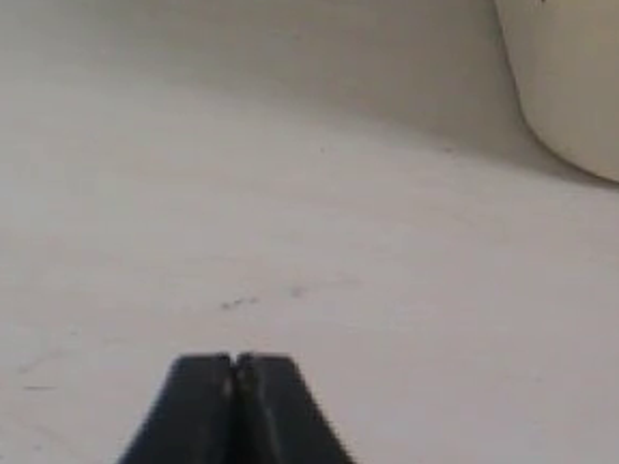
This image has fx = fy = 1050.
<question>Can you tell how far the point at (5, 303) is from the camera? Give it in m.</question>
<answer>About 0.360 meters</answer>
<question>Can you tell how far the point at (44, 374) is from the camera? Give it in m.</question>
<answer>About 0.340 meters</answer>
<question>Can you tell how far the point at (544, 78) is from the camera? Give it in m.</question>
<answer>About 0.489 meters</answer>
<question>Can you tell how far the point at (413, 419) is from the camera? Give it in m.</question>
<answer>About 0.358 meters</answer>
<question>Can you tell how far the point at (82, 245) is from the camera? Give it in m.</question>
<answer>About 0.390 meters</answer>
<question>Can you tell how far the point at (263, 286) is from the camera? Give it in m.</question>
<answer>About 0.392 meters</answer>
